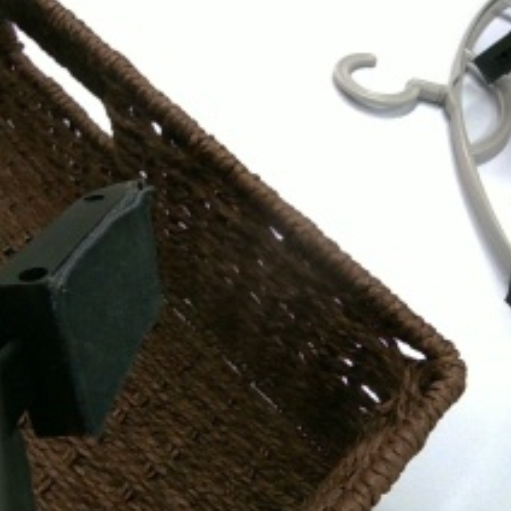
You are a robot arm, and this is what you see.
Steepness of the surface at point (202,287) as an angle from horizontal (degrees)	90
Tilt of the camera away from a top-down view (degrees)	34
